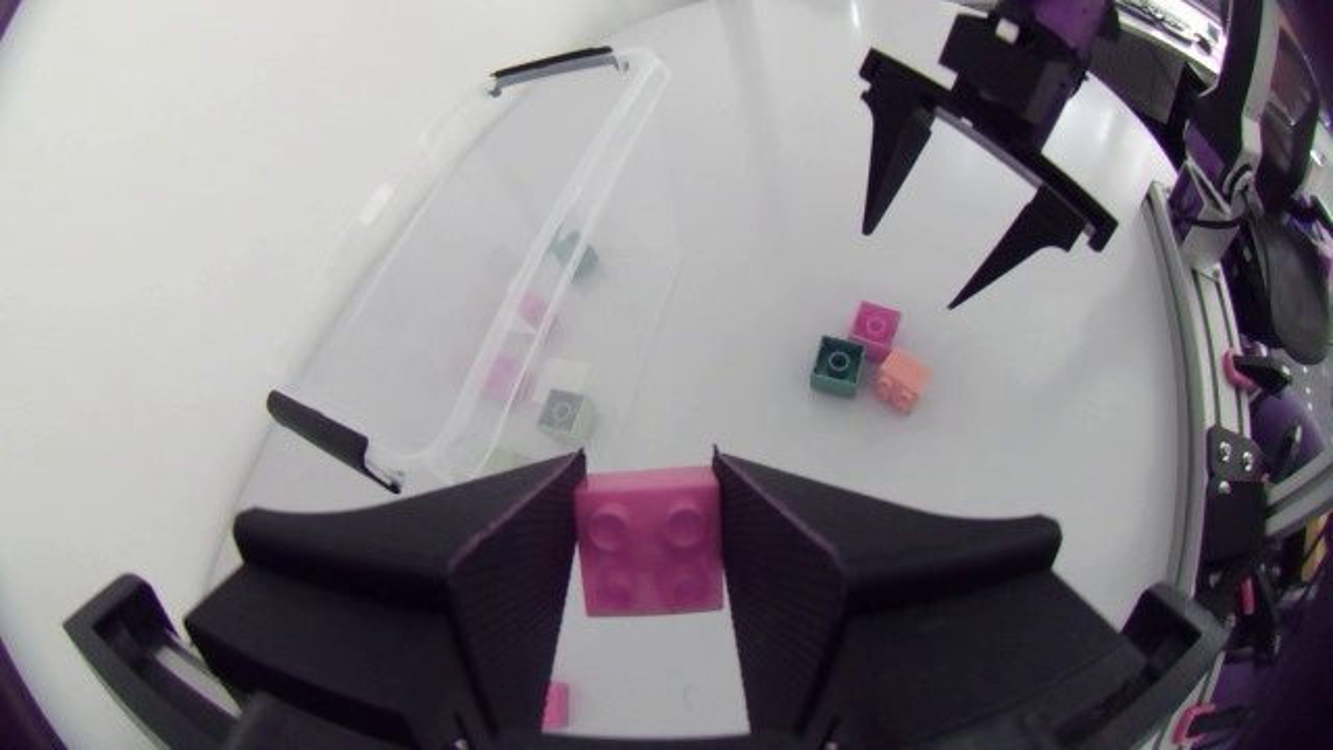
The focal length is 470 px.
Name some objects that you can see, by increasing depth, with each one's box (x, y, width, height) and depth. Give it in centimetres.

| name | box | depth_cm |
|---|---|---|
| dark green toy brick | [810, 335, 56, 63] | 29.2 |
| clear plastic container | [279, 50, 400, 442] | 32.4 |

